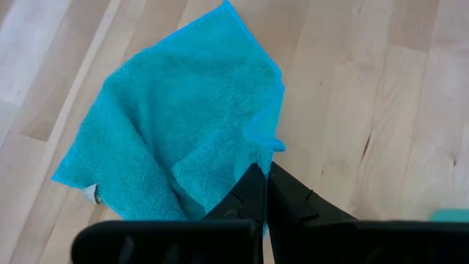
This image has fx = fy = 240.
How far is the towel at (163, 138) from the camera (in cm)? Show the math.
Actual size ~ 23.8 cm
Edges: (91, 186), (275, 65)
Apparent size = sqrt((275 - 91)**2 + (186 - 65)**2) = 220 px
Depth = focal length * actual size / apparent size = 240 * 23.8 / 220 = 26.0 cm
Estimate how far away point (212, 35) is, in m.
0.278
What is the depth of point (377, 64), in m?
0.270
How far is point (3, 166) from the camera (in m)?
0.255
